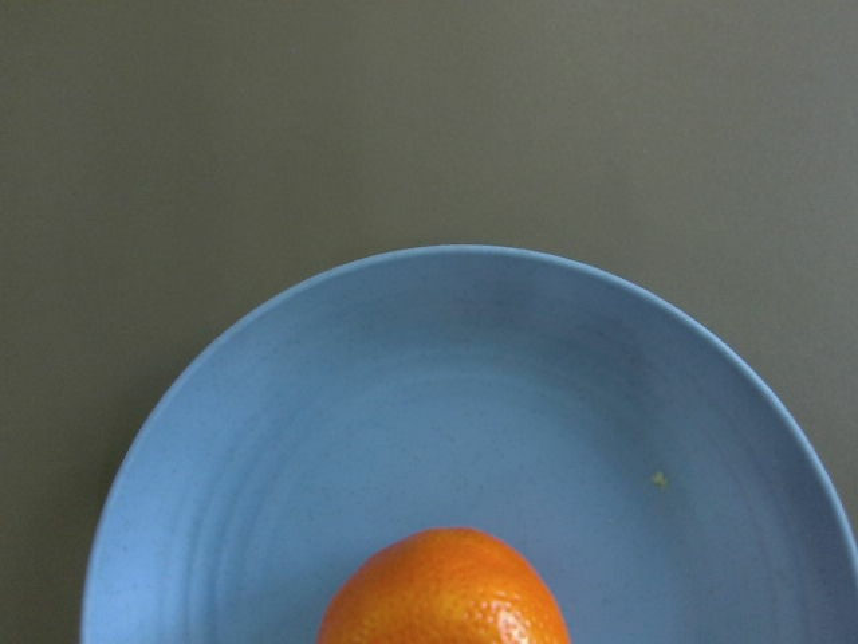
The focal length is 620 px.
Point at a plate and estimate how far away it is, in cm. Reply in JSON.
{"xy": [516, 395], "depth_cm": 20.8}
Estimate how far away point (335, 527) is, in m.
0.209
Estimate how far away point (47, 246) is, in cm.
23.7
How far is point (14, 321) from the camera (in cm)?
23.4
